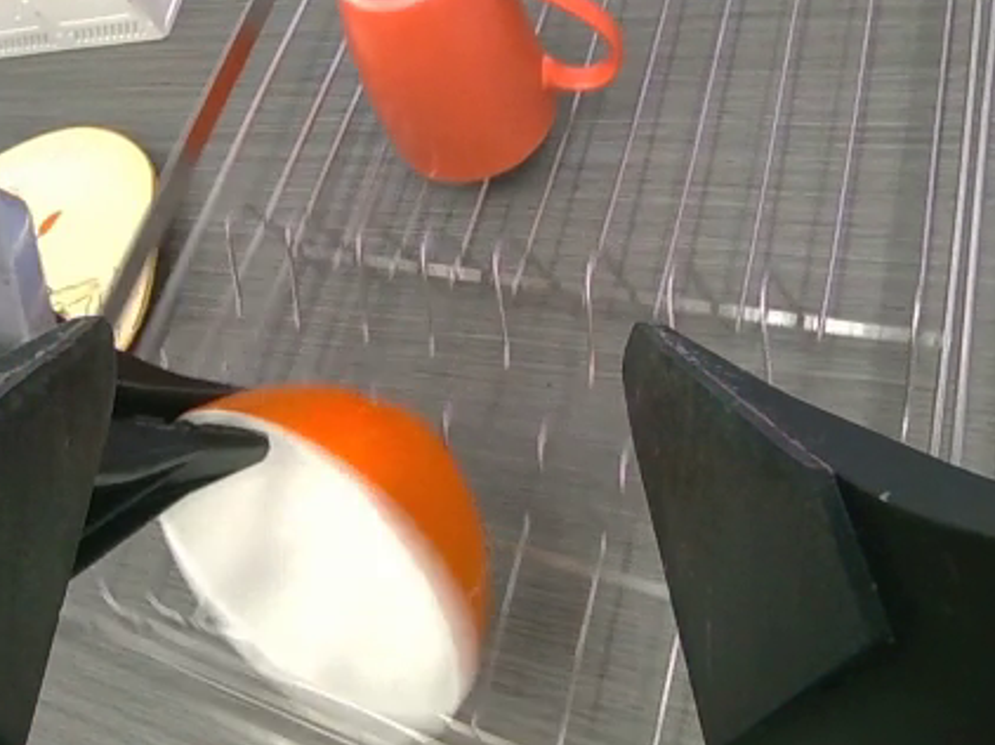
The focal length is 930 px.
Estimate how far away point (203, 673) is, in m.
0.400
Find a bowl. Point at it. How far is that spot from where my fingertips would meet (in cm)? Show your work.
Where the fingertips would meet: at (363, 349), depth: about 14.9 cm
Bowl: at (331, 555), depth: about 27.4 cm
Ahead = object depth - fingertip depth = 27.4 - 14.9 = 12.5 cm
Right of the fingertips: about -1.2 cm
Down from the fingertips: about 7.6 cm
Straight-line distance = sqrt(ahead^2 + right^2 + down^2) = sqrt(12.5^2 + (-1.2)^2 + 7.6^2) = 14.7 cm
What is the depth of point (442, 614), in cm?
25.3
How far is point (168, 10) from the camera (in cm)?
61.9
